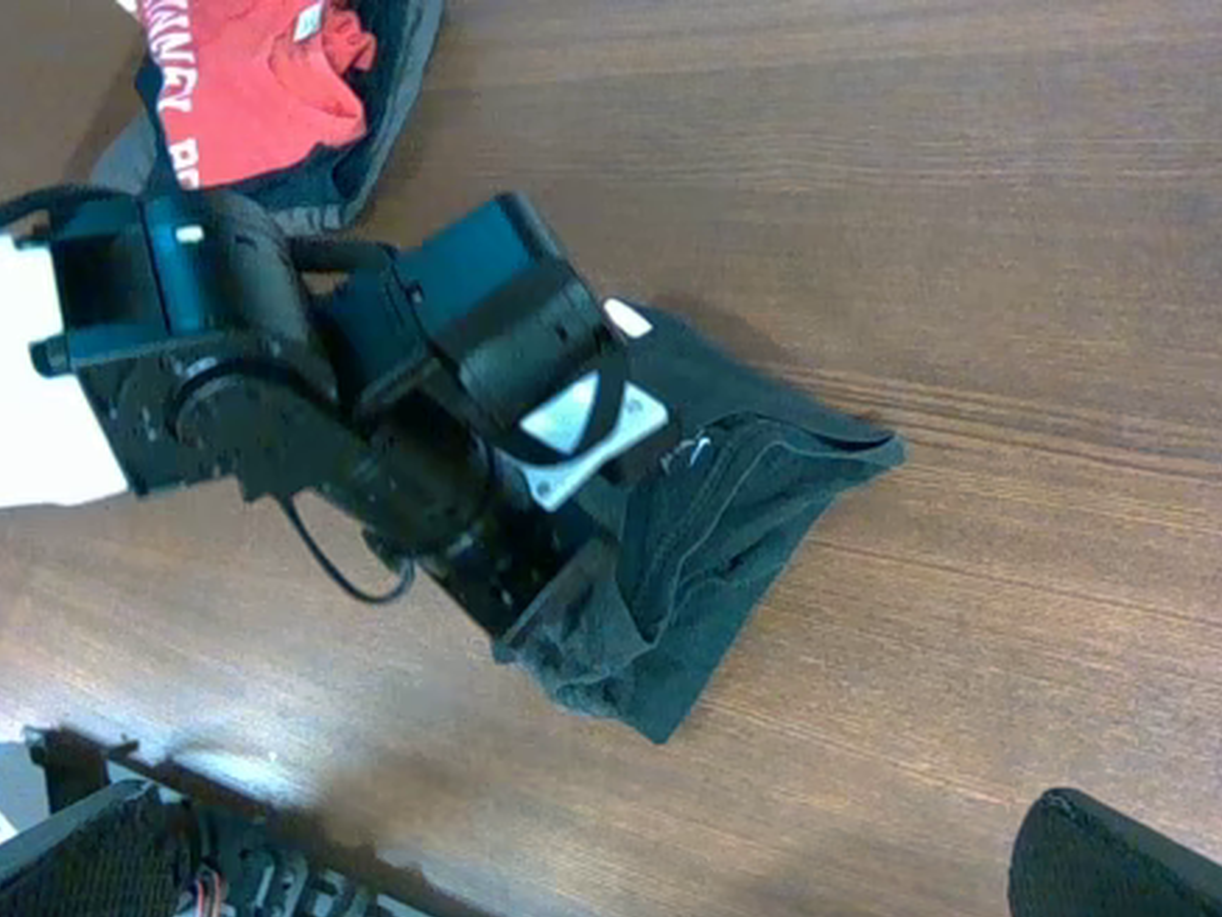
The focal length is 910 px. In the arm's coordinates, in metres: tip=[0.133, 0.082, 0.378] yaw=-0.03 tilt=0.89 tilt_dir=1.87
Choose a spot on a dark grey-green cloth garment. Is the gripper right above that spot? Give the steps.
Dark grey-green cloth garment: pixel (708, 518)
Spot straight below the gripper: (903, 873)
Offset right in the picture ≈ -0.079 m
Offset up in the picture ≈ 0.181 m
Picture right, in the arm's axes = (cos(yaw), sin(yaw)) = (cos(-0.03), sin(-0.03)) = (1.000, -0.030)
Picture up, in the arm's axes = (-sin(yaw), cos(yaw)) = (0.030, 1.000)
Move = offset right * picture right + offset up * picture up = -0.079 * (1.000, -0.030) + 0.181 * (0.030, 1.000) = (-0.074, 0.183) m
Goal = tip + move = (0.133, 0.082) + (-0.074, 0.183) = (0.059, 0.265) m
Distance to move = sqrt((-0.074)^2 + 0.183^2) = 0.197 m
Lined up (within 0.02 m)? 0.197 >= 0.02, so no
